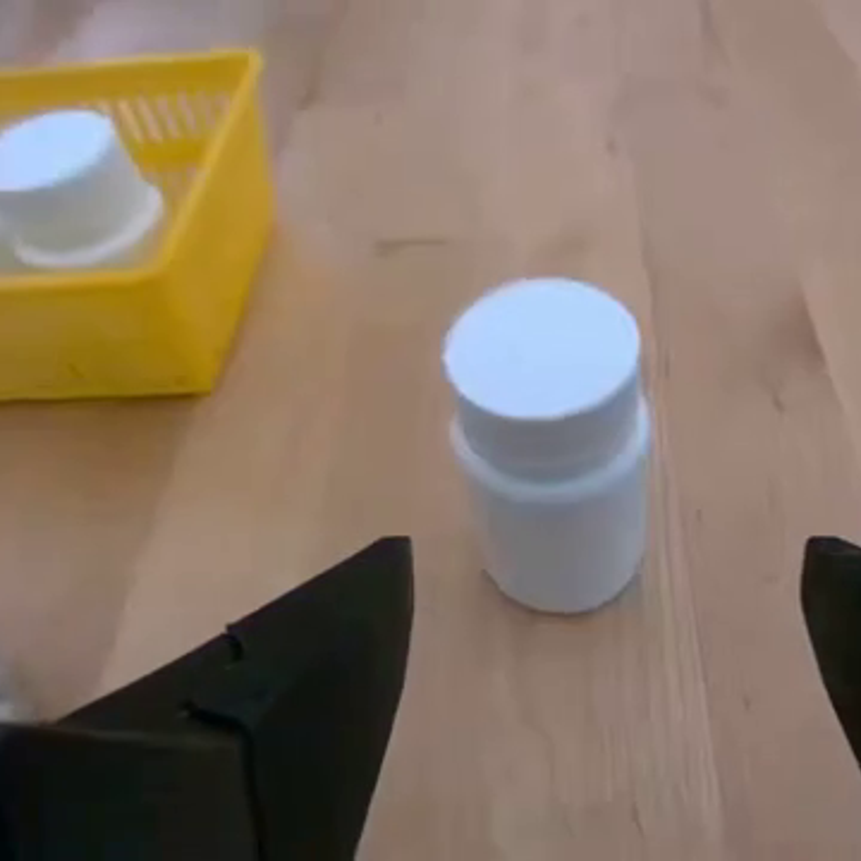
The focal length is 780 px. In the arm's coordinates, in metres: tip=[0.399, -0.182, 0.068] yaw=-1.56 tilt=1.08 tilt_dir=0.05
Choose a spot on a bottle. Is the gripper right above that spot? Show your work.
Bottle: at (539, 357)
Spot straight below the gripper: (604, 750)
Error right in the image ~ -0.009 m
Error up in the image ~ 0.047 m
Image right, in the arm's axes = (cos(yaw), sin(yaw)) = (cos(-1.56), sin(-1.56)) = (0.011, -1.000)
Image up, in the arm's axes = (-sin(yaw), cos(yaw)) = (1.000, 0.011)
Move = error right * image right + error up * image up = -0.009 * (0.011, -1.000) + 0.047 * (1.000, 0.011) = (0.047, 0.010) m
New position = tip + move = (0.399, -0.182) + (0.047, 0.010) = (0.446, -0.172) m
Length of the move = sqrt(0.047**2 + 0.010**2) = 0.048 m
Lined up (within 0.02 m)? 0.048 >= 0.02, so no
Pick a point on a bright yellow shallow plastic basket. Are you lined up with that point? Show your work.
Bright yellow shallow plastic basket: at (25, 336)
Spot straight below the gripper: (604, 750)
Error right in the image ~ -0.150 m
Error up in the image ~ 0.099 m
Image right, in the arm's axes = (cos(yaw), sin(yaw)) = (cos(-1.56), sin(-1.56)) = (0.011, -1.000)
Image up, in the arm's axes = (-sin(yaw), cos(yaw)) = (1.000, 0.011)
Move = error right * image right + error up * image up = -0.150 * (0.011, -1.000) + 0.099 * (1.000, 0.011) = (0.097, 0.151) m
New position = tip + move = (0.399, -0.182) + (0.097, 0.151) = (0.496, -0.031) m
Length of the move = sqrt(0.097**2 + 0.151**2) = 0.179 m
Lined up (within 0.02 m)? 0.179 >= 0.02, so no
